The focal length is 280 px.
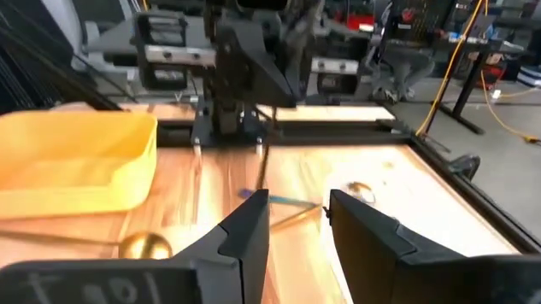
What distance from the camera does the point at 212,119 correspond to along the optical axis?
0.507m

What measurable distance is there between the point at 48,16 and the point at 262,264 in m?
3.053

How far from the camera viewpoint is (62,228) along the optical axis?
1.081ft

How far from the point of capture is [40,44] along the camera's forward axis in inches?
15.78

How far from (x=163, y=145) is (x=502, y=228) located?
0.534 meters

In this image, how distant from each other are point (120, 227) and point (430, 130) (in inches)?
112.43

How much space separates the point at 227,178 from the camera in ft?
1.425

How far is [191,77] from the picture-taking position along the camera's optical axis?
0.221 m

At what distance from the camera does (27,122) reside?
15.36 inches

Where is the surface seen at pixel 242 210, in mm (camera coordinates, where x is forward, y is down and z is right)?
(84, 18, -8)

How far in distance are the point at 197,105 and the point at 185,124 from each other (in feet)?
0.248

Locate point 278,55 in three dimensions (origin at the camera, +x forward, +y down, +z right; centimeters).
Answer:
(19.4, -6.8, 0.6)

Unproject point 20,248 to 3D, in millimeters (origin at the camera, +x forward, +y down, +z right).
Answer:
(303, 105, -270)

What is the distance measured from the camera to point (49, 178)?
39.6cm

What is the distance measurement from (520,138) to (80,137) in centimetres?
349.3

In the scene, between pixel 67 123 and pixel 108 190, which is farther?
pixel 67 123

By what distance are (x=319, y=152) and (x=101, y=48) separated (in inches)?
27.53

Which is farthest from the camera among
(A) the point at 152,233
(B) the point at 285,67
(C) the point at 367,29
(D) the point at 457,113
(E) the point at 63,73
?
(D) the point at 457,113

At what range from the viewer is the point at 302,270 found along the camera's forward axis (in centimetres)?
30.6

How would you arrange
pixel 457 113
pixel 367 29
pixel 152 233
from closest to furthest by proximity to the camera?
pixel 152 233 → pixel 367 29 → pixel 457 113

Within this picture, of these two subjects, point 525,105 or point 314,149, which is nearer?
point 314,149

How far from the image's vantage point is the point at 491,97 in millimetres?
3393

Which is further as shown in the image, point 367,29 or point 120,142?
point 367,29
